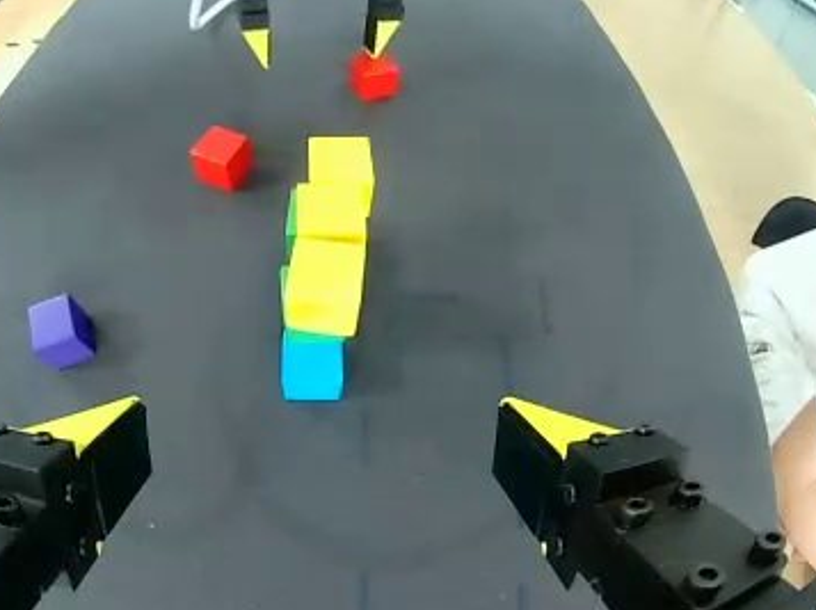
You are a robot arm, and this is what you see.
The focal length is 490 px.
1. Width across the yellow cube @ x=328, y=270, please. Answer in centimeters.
About 3.0 cm, judging by the image.
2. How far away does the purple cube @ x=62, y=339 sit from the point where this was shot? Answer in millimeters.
Its depth is about 232 mm.
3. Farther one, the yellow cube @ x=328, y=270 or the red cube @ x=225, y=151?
That would be the red cube.
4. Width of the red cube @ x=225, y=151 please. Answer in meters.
Around 0.043 m, I'd say.
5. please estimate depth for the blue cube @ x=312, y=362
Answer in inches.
9.2 in from the camera.
